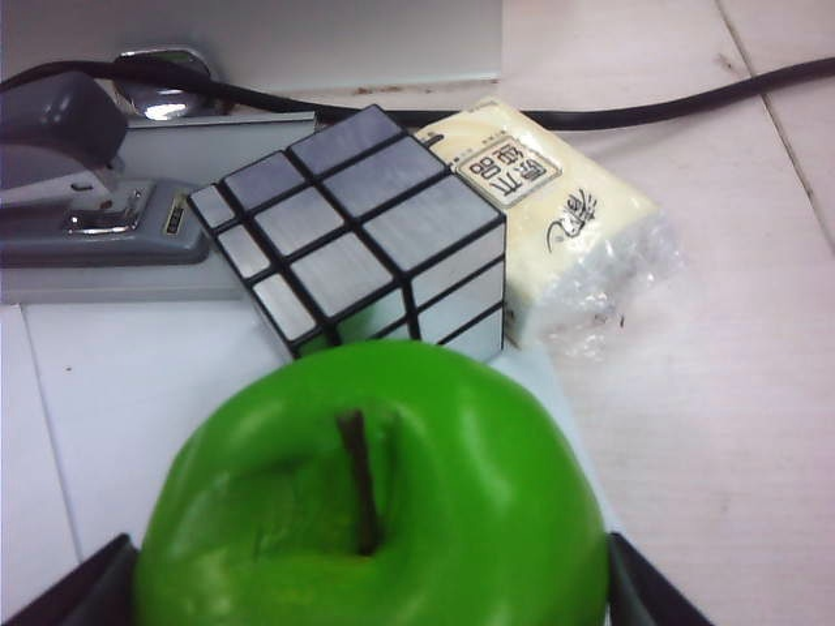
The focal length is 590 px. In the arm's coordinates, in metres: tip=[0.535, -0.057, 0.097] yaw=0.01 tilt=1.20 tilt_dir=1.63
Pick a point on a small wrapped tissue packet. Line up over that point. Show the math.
Small wrapped tissue packet: pixel (562, 222)
Spot straight below the gripper: (369, 542)
Gap right in the image ≈ 0.044 m
Gap up in the image ≈ 0.095 m
Image right, in the arm's axes = (cos(yaw), sin(yaw)) = (cos(0.01), sin(0.01)) = (1.000, 0.010)
Image up, in the arm's axes = (-sin(yaw), cos(yaw)) = (-0.010, 1.000)
Move = gap right × image right + gap up × image up = 0.044 × (1.000, 0.010) + 0.095 × (-0.010, 1.000) = (0.043, 0.095) m
New position = tip + move = (0.535, -0.057) + (0.043, 0.095) = (0.578, 0.038) m
Length of the move = √(0.043² + 0.095²) = 0.104 m
Lined up before the move (within 0.02 m)? 0.104 ≥ 0.02, so no
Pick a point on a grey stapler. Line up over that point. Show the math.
Grey stapler: pixel (93, 176)
Spot straight below the gripper: (369, 542)
Gap right in the image ≈ -0.099 m
Gap up in the image ≈ 0.115 m
Image right, in the arm's axes = (cos(yaw), sin(yaw)) = (cos(0.01), sin(0.01)) = (1.000, 0.010)
Image up, in the arm's axes = (-sin(yaw), cos(yaw)) = (-0.010, 1.000)
Move = gap right × image right + gap up × image up = -0.099 × (1.000, 0.010) + 0.115 × (-0.010, 1.000) = (-0.100, 0.114) m
New position = tip + move = (0.535, -0.057) + (-0.100, 0.114) = (0.435, 0.057) m
Length of the move = √((-0.100)² + 0.114²) = 0.152 m
Lined up before the move (within 0.02 m)? 0.152 ≥ 0.02, so no
